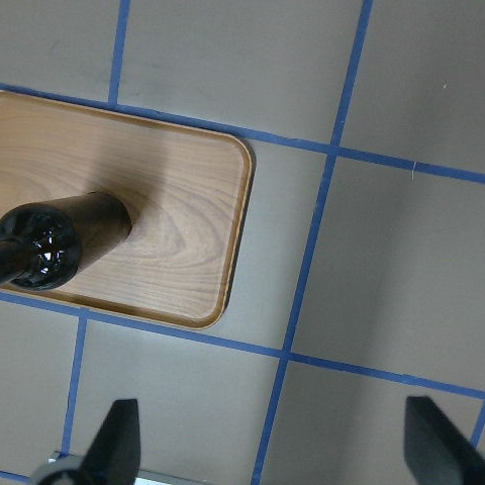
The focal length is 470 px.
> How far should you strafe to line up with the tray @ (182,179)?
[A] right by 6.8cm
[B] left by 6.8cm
[B]
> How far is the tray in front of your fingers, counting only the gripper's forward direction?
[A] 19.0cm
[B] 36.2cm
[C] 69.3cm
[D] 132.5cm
[B]
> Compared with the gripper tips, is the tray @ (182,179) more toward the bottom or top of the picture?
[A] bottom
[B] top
[B]
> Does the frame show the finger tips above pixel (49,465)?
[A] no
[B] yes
[B]
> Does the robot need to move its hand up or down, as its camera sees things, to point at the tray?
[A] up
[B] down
[A]
